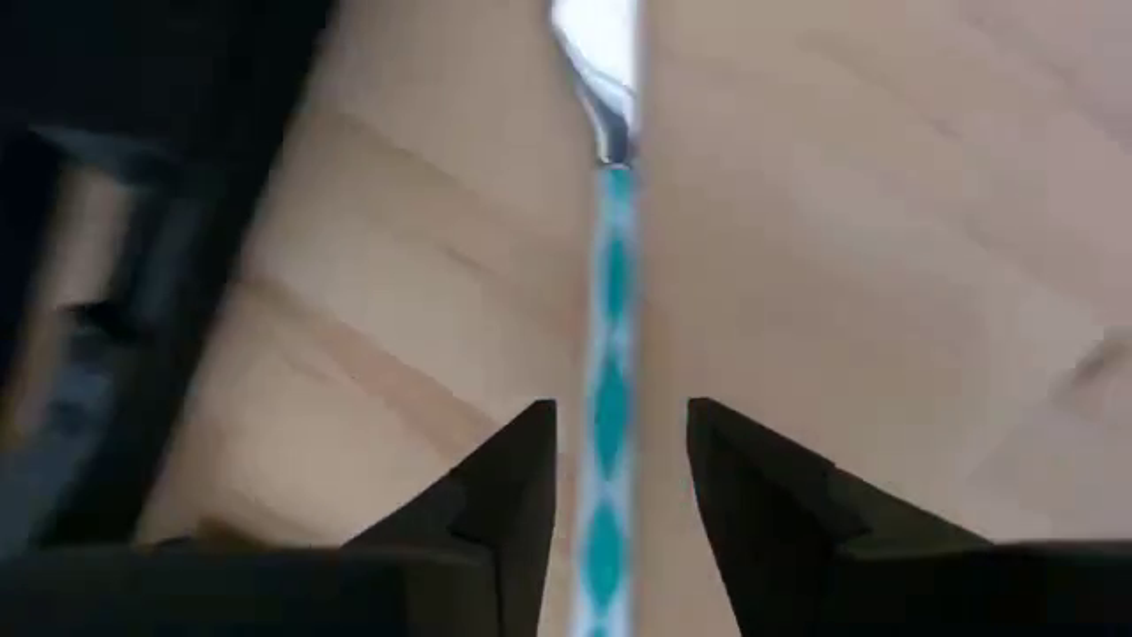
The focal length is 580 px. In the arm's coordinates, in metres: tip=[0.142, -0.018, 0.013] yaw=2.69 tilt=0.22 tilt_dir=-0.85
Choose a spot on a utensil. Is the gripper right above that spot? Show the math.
Utensil: at (609, 337)
Where the gripper would land: (636, 380)
Offset right in the image ≈ -0.007 m
Offset up in the image ≈ 0.010 m
Image right, in the arm's axes = (cos(yaw), sin(yaw)) = (cos(2.69), sin(2.69)) = (-0.900, 0.436)
Image up, in the arm's axes = (-sin(yaw), cos(yaw)) = (-0.436, -0.900)
Move = offset right × image right + offset up × image up = -0.007 × (-0.900, 0.436) + 0.010 × (-0.436, -0.900) = (0.002, -0.012) m
New position = tip + move = (0.142, -0.018) + (0.002, -0.012) = (0.144, -0.030) m
Distance to move = √(0.002² + (-0.012)²) = 0.012 m
Lined up (within 0.02 m)? 0.012 < 0.02, so yes
